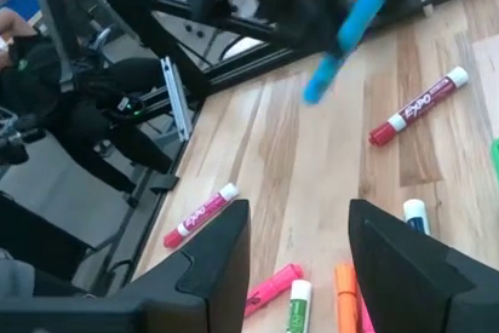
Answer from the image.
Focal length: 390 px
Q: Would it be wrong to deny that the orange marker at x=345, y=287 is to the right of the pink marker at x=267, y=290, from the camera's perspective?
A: yes
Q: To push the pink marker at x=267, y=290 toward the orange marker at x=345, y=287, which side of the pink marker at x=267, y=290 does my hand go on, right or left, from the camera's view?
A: left
